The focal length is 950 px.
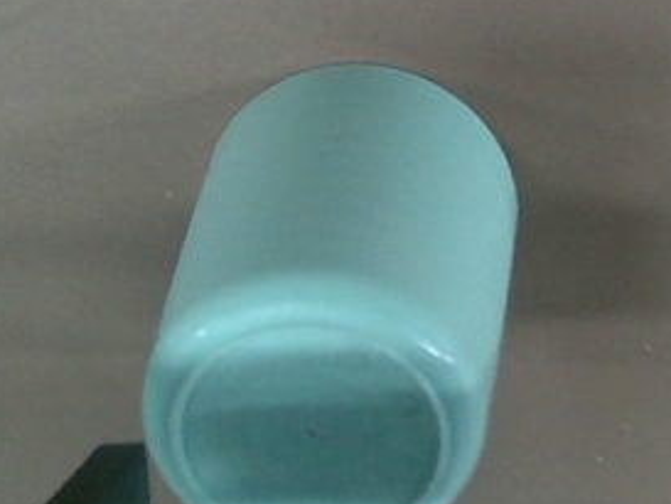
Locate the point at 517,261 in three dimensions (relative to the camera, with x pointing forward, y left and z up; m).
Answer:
(0.235, -0.045, -0.003)

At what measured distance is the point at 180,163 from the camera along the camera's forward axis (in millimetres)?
232

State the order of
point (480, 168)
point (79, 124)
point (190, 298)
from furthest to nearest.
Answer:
point (79, 124)
point (480, 168)
point (190, 298)

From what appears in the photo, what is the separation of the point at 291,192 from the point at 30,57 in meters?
0.082

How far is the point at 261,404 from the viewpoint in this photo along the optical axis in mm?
159

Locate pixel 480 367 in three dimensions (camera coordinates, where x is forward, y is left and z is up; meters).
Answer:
(0.160, -0.024, -0.019)

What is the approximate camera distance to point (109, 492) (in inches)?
5.83

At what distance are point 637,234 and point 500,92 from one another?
1.99 inches

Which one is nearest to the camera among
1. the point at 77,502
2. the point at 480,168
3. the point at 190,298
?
the point at 77,502

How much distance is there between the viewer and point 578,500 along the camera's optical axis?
26.7cm

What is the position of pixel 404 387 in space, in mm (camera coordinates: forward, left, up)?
(154, -11, -21)

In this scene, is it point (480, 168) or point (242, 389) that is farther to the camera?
point (480, 168)

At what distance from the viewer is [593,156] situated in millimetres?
219

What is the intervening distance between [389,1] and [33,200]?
0.322 feet

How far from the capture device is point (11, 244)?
247mm

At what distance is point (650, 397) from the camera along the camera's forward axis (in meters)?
0.249

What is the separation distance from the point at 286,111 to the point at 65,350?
9.3 cm

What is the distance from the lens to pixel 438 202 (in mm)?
183

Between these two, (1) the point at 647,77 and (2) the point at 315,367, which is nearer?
(2) the point at 315,367

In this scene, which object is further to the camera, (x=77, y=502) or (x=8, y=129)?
(x=8, y=129)

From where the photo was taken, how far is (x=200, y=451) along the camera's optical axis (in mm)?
165

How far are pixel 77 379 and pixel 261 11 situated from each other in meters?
0.111

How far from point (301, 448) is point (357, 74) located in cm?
8.8
